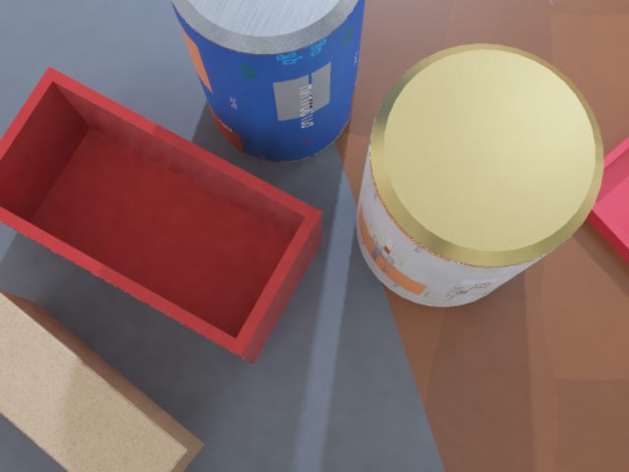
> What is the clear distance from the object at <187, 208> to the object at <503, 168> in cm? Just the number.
1.6
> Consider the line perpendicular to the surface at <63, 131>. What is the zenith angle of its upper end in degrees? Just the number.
90
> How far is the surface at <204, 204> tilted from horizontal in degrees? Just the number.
0
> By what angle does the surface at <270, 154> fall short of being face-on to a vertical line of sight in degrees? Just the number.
90
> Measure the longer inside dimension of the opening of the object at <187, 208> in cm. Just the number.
11.3
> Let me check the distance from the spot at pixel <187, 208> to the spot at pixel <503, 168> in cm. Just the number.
15.7
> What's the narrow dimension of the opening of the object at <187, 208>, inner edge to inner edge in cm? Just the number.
5.2
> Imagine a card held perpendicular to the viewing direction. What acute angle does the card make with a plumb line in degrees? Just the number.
78
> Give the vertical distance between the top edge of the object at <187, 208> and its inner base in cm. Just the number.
5.3
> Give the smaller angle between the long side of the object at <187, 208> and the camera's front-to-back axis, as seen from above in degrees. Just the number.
59
